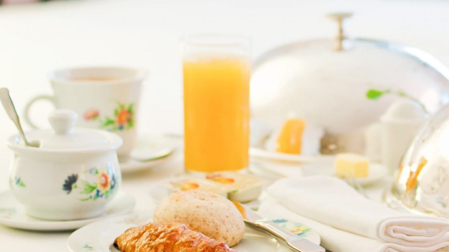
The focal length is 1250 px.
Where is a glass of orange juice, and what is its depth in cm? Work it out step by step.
Position in the image: (216, 102)
Edges: (216, 35), (216, 170)
Size in pixels = 170 − 35 = 135 px
Actual size ≈ 12.9 cm
Depth = focal length × actual size / size in pixels = 1250 × 12.9 / 135 = 119.4 cm
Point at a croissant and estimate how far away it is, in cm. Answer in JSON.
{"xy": [175, 246], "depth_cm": 86.9}
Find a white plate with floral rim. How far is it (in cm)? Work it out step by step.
Position in the image: (249, 246)
Edges: (67, 246), (319, 242)
Size in pixels = √((319 − 67)² + (246 − 242)²) = 252 px
Actual size ≈ 18.4 cm
Depth = focal length × actual size / size in pixels = 1250 × 18.4 / 252 = 91.3 cm
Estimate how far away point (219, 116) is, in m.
1.181
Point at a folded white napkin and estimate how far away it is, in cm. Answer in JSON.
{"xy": [371, 246], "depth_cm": 90.7}
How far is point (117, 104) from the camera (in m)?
1.198
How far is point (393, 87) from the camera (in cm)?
130.1
